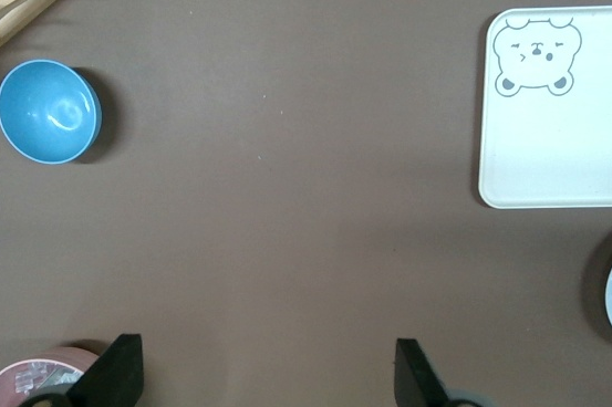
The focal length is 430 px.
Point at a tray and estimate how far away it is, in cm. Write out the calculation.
Pixel: (564, 95)
Endpoints: (563, 8), (563, 206)
Size in the image = 206 − 8 = 198 px
Physical size ≈ 26.8 cm
Depth = focal length × physical size / size in the image = 430 × 26.8 / 198 = 58.2 cm
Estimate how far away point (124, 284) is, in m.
0.657
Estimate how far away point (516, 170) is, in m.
0.602
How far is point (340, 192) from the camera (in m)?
0.619
